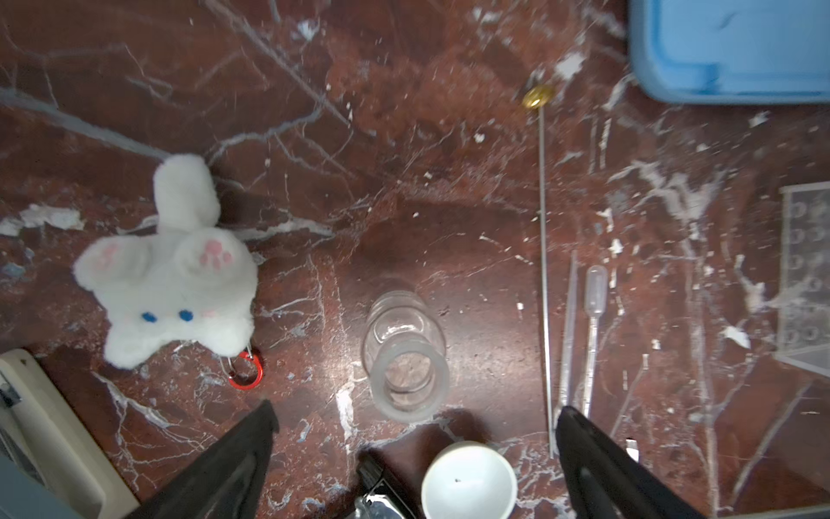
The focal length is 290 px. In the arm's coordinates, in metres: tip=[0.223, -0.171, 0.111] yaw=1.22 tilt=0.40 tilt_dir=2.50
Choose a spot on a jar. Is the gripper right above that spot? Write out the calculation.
Jar: at (404, 350)
Spot straight below the gripper: (391, 323)
Gap right in the image ~ 0.001 m
Gap up in the image ~ 0.011 m, after correcting for the viewing angle (in raw pixels, the point is below the landing spot)
Image right, in the arm's axes = (cos(yaw), sin(yaw)) = (cos(1.22), sin(1.22)) = (0.344, 0.939)
Image up, in the arm's axes = (-sin(yaw), cos(yaw)) = (-0.939, 0.344)
Move = gap right * image right + gap up * image up = 0.001 * (0.344, 0.939) + 0.011 * (-0.939, 0.344) = (-0.010, 0.005) m
Target = tip + move = (0.223, -0.171) + (-0.010, 0.005) = (0.213, -0.166) m
Distance to move = sqrt((-0.010)**2 + 0.005**2) = 0.011 m
Lined up (within 0.02 m)? 0.011 < 0.02, so yes
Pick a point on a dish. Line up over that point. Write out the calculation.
Dish: at (466, 481)
Spot straight below the gripper: (391, 323)
Gap right in the image ~ 0.054 m
Gap up in the image ~ -0.111 m
Image right, in the arm's axes = (cos(yaw), sin(yaw)) = (cos(1.22), sin(1.22)) = (0.344, 0.939)
Image up, in the arm's axes = (-sin(yaw), cos(yaw)) = (-0.939, 0.344)
Move = gap right * image right + gap up * image up = 0.054 * (0.344, 0.939) + (-0.111) * (-0.939, 0.344) = (0.123, 0.013) m
Target = tip + move = (0.223, -0.171) + (0.123, 0.013) = (0.346, -0.158) m
Distance to move = sqrt(0.123**2 + 0.013**2) = 0.124 m
Lined up to begin with (within 0.02 m)? 0.124 >= 0.02, so no
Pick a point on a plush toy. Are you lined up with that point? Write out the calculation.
Plush toy: at (171, 278)
Spot straight below the gripper: (391, 323)
Gap right in the image ~ -0.110 m
Gap up in the image ~ 0.038 m
Image right, in the arm's axes = (cos(yaw), sin(yaw)) = (cos(1.22), sin(1.22)) = (0.344, 0.939)
Image up, in the arm's axes = (-sin(yaw), cos(yaw)) = (-0.939, 0.344)
Move = gap right * image right + gap up * image up = -0.110 * (0.344, 0.939) + 0.038 * (-0.939, 0.344) = (-0.074, -0.090) m
Target = tip + move = (0.223, -0.171) + (-0.074, -0.090) = (0.149, -0.261) m
Distance to move = sqrt((-0.074)**2 + (-0.090)**2) = 0.117 m
Lined up (within 0.02 m)? 0.117 >= 0.02, so no
